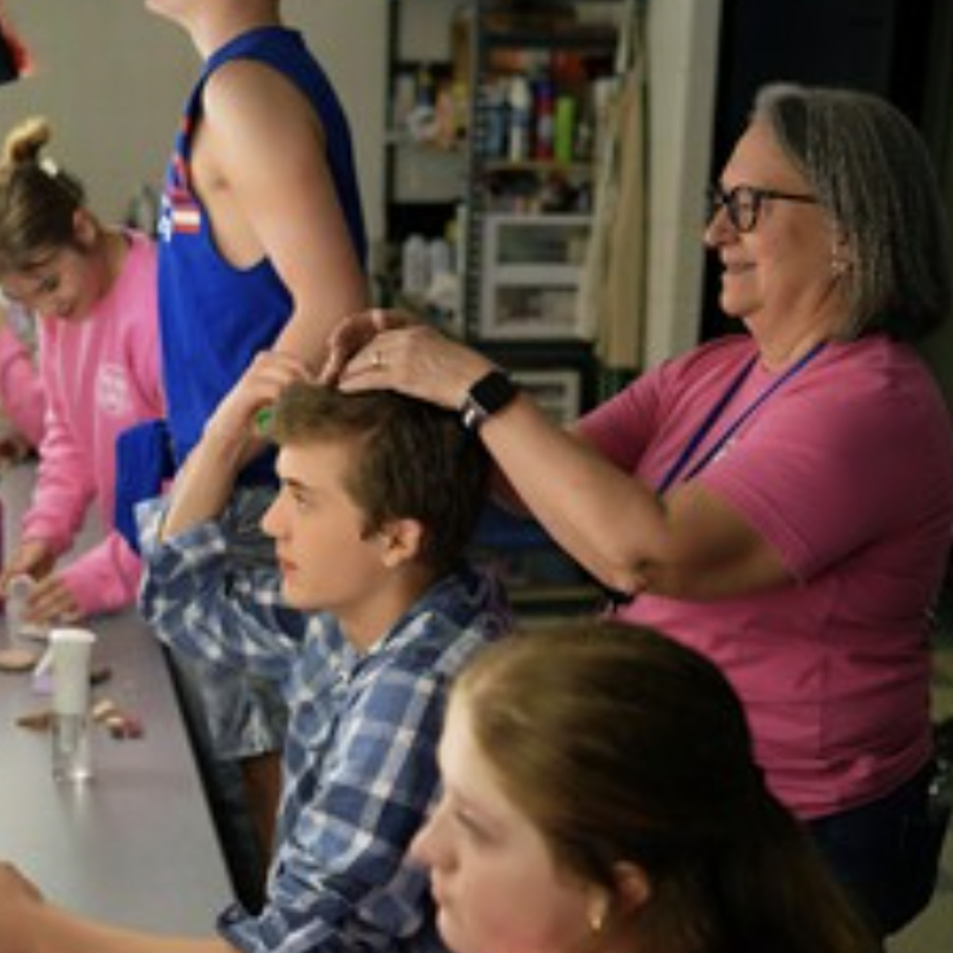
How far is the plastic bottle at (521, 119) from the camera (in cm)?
527.7
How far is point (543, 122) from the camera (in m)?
5.301
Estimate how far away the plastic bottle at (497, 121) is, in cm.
528.9
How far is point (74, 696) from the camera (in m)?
1.993
